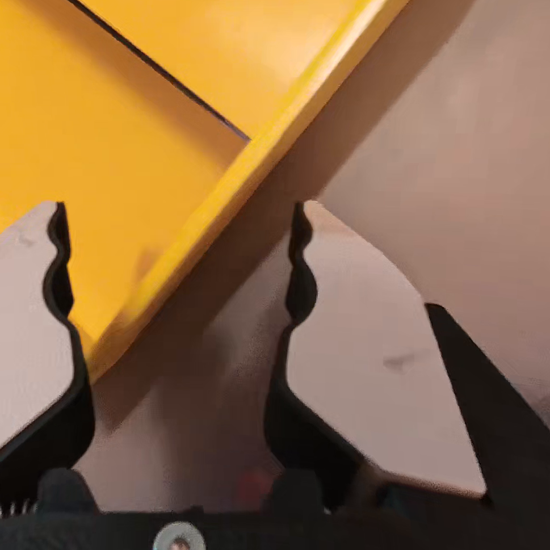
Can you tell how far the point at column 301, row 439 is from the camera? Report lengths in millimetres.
about 75 mm

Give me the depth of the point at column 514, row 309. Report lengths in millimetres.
about 205 mm

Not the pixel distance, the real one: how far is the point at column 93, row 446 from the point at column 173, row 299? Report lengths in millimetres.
about 95 mm

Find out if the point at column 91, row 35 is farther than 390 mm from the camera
nope

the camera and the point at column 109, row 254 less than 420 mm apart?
yep

